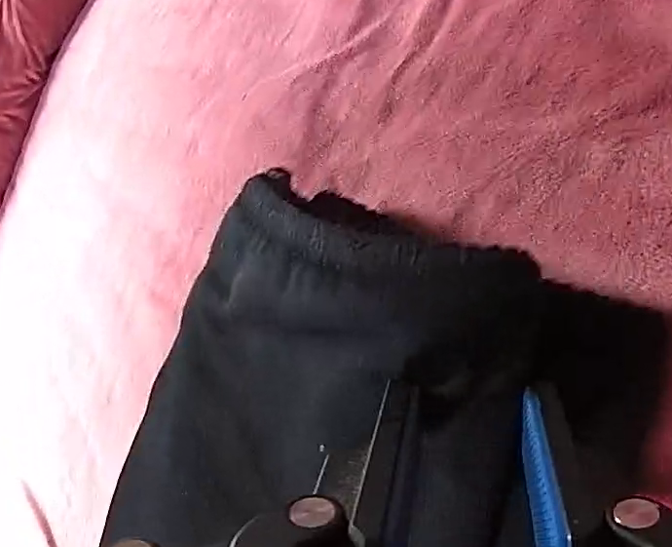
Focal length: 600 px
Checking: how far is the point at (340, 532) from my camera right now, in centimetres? 8 centimetres
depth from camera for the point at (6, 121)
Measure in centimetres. 106 centimetres
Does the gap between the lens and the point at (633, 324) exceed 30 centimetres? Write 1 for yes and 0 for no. 0
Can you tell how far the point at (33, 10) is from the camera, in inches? 40 inches
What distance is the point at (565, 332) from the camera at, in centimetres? 15 centimetres
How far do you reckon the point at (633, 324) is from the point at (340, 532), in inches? 4 inches
